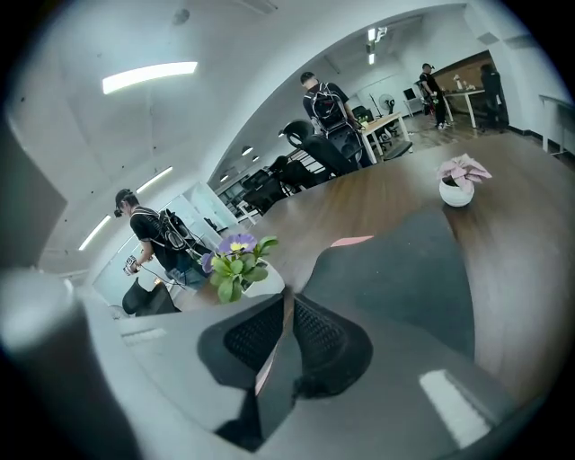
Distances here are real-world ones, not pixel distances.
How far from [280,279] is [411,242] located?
23.2cm

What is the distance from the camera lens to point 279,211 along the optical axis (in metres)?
0.672

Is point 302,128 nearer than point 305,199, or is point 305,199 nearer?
point 305,199

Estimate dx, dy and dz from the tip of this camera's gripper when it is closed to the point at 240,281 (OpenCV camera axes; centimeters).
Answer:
(-6.5, 2.6, 7.5)

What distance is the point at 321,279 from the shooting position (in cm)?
22.6

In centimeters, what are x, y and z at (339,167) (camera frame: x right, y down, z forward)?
(33.1, -40.2, 83.1)

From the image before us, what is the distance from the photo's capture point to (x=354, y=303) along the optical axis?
0.163 metres

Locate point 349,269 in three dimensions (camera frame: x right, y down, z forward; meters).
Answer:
(0.098, 0.071, 0.207)

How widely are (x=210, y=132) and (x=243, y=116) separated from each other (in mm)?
1244

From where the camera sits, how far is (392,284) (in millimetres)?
148

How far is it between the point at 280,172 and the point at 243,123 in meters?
2.031

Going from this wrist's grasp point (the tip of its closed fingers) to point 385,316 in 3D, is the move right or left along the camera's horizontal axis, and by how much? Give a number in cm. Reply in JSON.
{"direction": "right", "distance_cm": 12.4}

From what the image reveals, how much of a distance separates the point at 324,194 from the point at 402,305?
444mm

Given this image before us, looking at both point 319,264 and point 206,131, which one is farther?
point 206,131

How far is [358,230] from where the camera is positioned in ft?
0.859

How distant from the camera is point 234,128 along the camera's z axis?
258.0 centimetres

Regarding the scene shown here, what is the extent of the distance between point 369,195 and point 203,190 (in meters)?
5.489

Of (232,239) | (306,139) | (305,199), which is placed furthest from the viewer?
(306,139)

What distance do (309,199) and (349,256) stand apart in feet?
1.251

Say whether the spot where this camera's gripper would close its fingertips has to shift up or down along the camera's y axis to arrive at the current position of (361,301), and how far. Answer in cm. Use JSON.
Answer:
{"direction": "down", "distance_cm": 4.9}

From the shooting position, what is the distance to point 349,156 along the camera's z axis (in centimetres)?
115.3

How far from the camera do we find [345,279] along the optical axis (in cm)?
19.8

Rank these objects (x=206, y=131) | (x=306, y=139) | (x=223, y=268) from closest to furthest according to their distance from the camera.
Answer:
(x=223, y=268), (x=306, y=139), (x=206, y=131)

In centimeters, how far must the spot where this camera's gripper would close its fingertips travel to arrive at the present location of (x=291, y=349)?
13.5

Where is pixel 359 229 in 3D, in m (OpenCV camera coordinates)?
(0.145, 0.005, 0.261)

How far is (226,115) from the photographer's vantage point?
2.371 metres

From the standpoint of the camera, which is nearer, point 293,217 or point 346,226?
point 346,226
